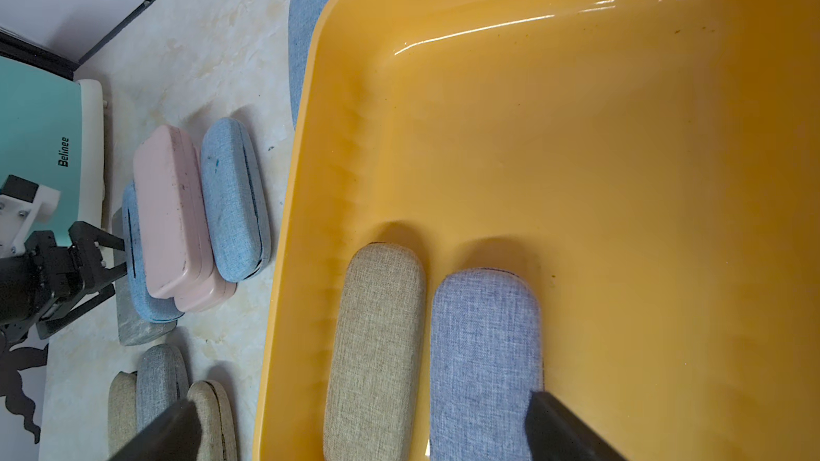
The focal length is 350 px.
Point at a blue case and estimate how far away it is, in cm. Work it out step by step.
Location: (231, 173)
Edges: (221, 119), (247, 278)
Apparent size = √((247 - 221)² + (278 - 119)²) = 161 px
Physical size ≈ 15.8 cm
Distance from the camera = focal length × physical size / apparent size = 350 × 15.8 / 161 = 34.3 cm
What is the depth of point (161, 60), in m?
0.52
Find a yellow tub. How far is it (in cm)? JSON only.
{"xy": [589, 104], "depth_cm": 21.7}
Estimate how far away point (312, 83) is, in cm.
24.8
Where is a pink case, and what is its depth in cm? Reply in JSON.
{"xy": [182, 276], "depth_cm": 32.3}
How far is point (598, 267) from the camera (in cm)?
20.4
